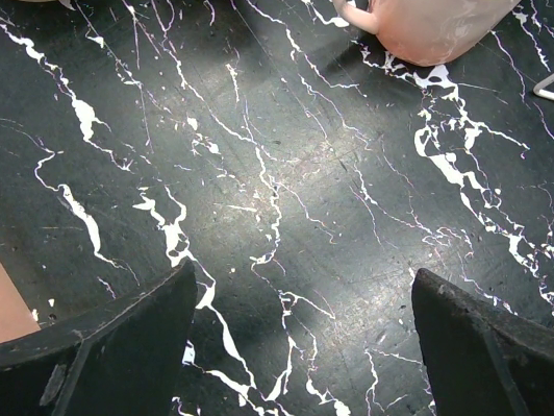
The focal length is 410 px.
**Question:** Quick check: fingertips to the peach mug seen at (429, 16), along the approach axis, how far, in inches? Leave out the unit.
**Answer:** 6.5

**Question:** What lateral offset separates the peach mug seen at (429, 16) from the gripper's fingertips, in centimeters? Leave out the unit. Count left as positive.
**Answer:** -7.3

